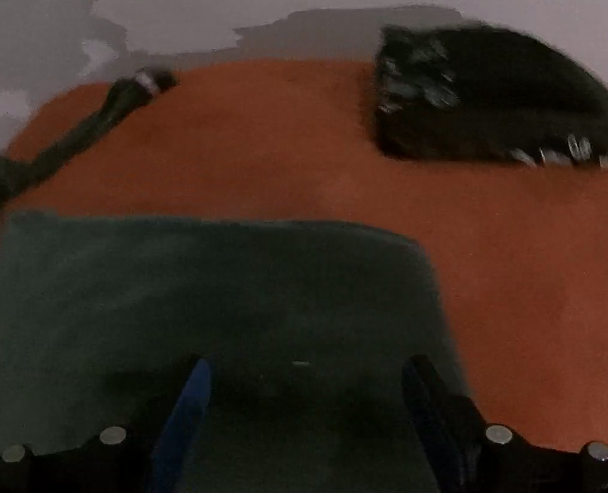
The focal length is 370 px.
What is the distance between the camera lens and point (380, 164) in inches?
14.92

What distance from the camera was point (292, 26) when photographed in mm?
725

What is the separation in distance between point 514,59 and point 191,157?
441mm

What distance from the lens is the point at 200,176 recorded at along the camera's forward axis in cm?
41.0

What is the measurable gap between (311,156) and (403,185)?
111 mm

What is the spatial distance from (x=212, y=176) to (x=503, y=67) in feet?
1.246

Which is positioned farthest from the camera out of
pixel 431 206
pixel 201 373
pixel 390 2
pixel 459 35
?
pixel 390 2

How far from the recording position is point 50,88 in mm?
758

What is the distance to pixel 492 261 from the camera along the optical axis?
0.272m

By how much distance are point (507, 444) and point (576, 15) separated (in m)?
0.807

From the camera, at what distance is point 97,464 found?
0.205 feet

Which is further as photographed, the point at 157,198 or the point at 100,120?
the point at 100,120

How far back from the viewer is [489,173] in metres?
0.354

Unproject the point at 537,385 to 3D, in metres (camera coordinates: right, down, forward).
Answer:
(0.156, 0.092, 0.199)

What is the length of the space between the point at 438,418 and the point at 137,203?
395 mm

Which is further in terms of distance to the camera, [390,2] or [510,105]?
[390,2]

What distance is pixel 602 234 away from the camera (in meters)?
0.278

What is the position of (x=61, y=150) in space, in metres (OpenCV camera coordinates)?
(-0.405, -0.165, 0.507)

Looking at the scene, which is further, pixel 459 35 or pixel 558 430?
pixel 459 35

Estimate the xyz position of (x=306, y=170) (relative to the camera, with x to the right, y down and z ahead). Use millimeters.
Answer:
(3, -81, 386)

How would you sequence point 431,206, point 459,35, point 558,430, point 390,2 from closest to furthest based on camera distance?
point 558,430, point 431,206, point 459,35, point 390,2

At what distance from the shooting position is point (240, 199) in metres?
0.368

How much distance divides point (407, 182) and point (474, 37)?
297 mm
